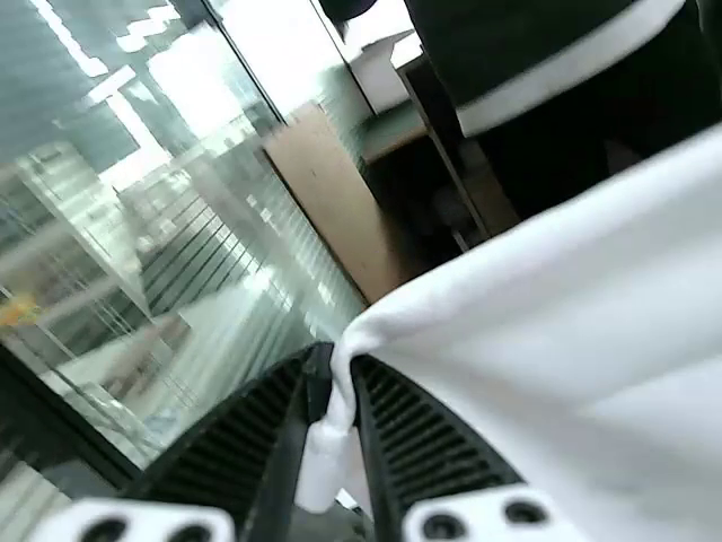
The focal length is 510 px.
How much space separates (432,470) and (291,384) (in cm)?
4.0

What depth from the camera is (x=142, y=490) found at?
79 millimetres

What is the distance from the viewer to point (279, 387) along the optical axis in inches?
4.37

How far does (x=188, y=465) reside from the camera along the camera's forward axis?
85 mm

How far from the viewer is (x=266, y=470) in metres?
0.087

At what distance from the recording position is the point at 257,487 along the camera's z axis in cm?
8.3

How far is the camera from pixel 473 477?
0.272 ft

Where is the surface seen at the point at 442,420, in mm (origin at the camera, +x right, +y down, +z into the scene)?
(18, 30, 98)

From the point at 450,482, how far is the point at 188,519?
40mm

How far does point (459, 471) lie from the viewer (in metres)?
0.085

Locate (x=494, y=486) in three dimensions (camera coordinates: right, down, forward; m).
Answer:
(0.023, 0.035, 0.081)

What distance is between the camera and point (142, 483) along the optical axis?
0.264ft

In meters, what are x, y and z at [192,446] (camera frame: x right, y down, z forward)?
(-0.027, 0.031, 0.089)

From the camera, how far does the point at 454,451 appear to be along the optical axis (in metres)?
0.090
